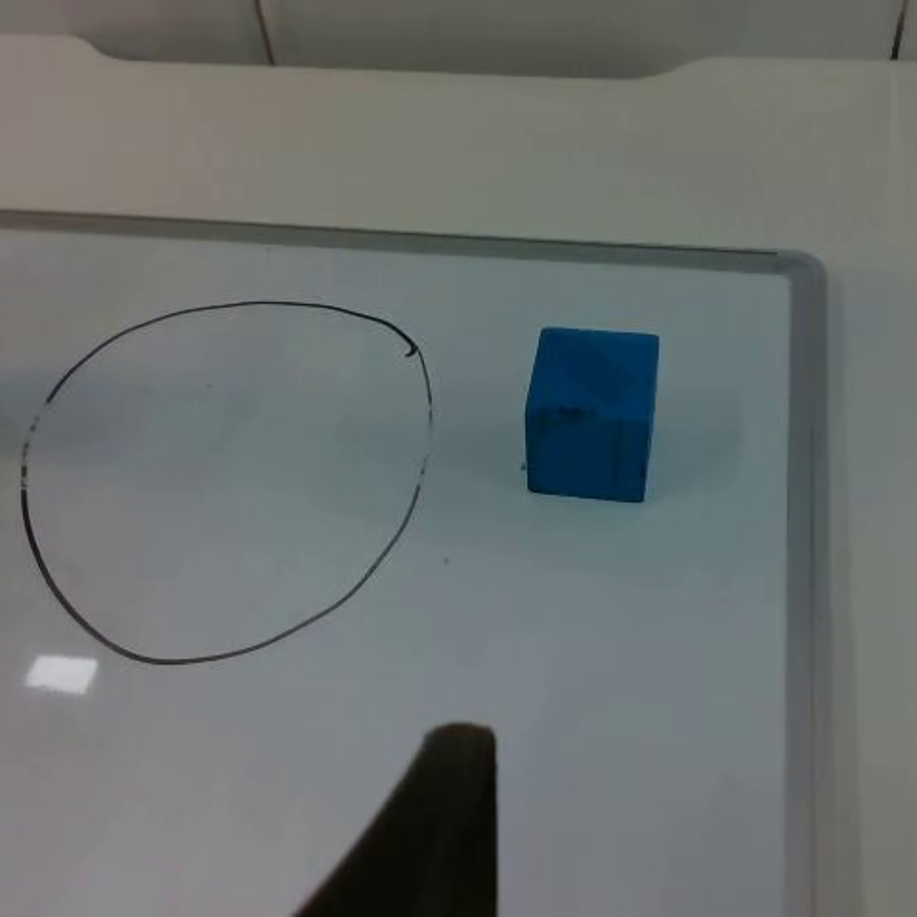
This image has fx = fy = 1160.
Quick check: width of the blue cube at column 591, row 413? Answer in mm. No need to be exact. 49
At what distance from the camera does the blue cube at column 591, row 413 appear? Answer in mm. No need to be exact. 441
